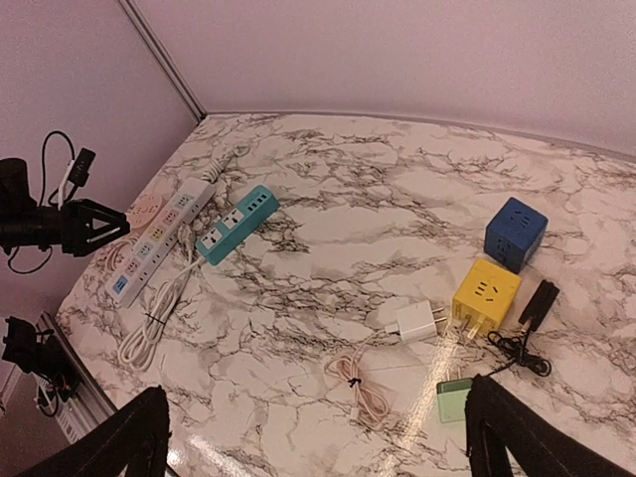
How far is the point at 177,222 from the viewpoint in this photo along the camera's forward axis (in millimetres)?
630

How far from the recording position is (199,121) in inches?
39.38

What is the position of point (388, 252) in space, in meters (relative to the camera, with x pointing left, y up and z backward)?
(-0.108, -0.023, -0.467)

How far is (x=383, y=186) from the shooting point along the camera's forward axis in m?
0.540

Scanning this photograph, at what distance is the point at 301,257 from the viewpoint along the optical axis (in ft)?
1.688

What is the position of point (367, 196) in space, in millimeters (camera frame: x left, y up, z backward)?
(-91, 63, -539)

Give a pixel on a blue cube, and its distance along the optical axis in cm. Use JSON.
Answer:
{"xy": [516, 232], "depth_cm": 35.0}

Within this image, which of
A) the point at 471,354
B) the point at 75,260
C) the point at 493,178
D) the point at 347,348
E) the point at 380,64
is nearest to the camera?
the point at 471,354

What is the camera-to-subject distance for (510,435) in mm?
65

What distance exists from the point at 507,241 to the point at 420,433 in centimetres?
23.7

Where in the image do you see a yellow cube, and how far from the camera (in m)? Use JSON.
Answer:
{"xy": [487, 292], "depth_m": 0.326}

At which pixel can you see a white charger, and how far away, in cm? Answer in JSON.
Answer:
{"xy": [412, 322], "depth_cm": 37.1}

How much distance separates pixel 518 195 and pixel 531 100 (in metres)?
0.175

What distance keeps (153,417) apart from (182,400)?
42.3cm

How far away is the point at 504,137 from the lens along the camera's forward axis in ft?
1.673

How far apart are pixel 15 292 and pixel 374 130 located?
918 mm

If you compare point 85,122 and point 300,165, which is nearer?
point 300,165

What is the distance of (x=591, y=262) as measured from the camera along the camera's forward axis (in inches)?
13.48

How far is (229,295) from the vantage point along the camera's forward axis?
52.2 centimetres

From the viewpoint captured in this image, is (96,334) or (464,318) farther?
(96,334)
